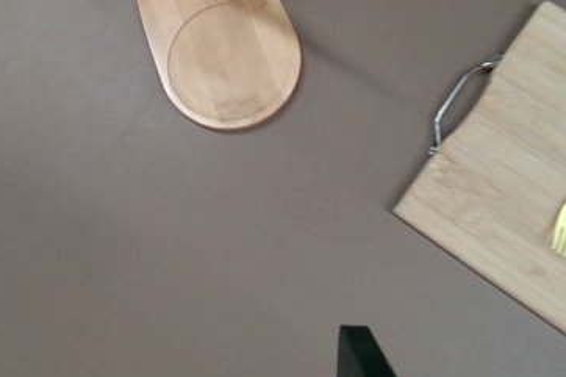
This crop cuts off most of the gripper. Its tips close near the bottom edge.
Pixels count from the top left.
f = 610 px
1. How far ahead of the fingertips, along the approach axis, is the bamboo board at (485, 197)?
0.35 m
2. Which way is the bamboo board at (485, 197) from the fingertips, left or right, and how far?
0.26 m right
